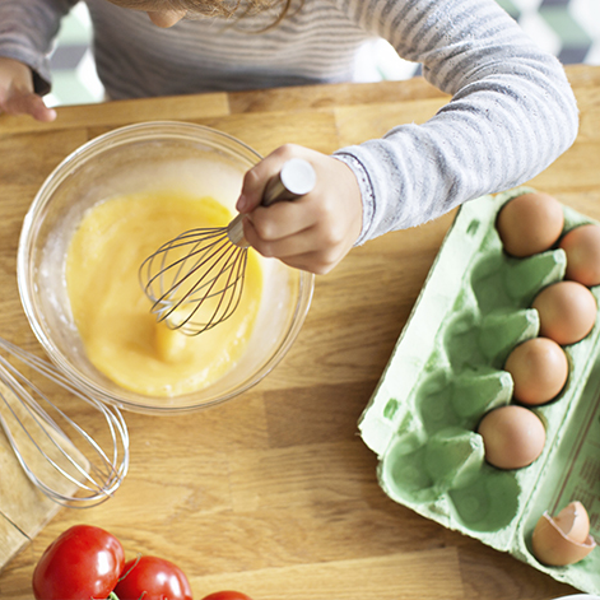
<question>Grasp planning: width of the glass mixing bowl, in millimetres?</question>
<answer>201</answer>
